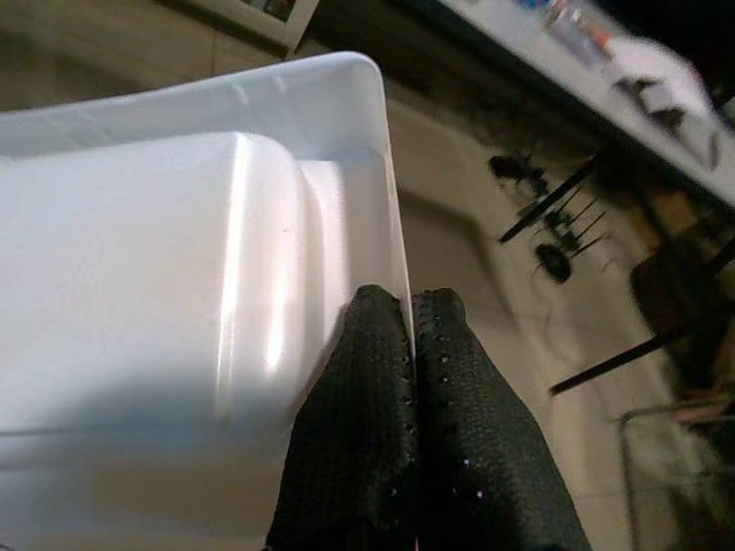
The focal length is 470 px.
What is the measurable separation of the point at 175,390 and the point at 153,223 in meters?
0.038

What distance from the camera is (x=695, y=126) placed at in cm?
61.2

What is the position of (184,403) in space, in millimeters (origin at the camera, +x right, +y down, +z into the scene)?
(-32, 23, 79)

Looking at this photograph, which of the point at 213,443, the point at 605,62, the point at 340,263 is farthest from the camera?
the point at 605,62

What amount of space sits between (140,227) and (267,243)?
28 mm

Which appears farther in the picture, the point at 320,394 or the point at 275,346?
the point at 275,346

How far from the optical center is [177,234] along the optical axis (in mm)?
96

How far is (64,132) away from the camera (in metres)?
0.136

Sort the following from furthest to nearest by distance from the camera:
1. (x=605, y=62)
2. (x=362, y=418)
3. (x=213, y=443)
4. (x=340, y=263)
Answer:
(x=605, y=62)
(x=340, y=263)
(x=213, y=443)
(x=362, y=418)

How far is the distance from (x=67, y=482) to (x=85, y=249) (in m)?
0.046

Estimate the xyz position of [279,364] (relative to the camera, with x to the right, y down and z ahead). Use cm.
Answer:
(-1.6, 1.8, 8.4)

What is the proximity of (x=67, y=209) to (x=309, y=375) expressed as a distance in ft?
0.229

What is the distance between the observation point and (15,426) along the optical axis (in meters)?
0.082

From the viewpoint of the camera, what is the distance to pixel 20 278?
97mm

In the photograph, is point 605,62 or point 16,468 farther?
point 605,62

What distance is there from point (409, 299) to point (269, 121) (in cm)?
7.6

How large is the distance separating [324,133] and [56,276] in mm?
77

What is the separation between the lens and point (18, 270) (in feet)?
0.322

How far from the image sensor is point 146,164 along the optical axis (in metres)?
0.108

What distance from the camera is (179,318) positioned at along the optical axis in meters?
0.086

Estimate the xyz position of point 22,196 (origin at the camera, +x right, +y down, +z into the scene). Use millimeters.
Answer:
(-86, -18, 113)

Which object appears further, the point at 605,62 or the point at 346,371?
the point at 605,62

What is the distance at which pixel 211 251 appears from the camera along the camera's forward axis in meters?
0.092
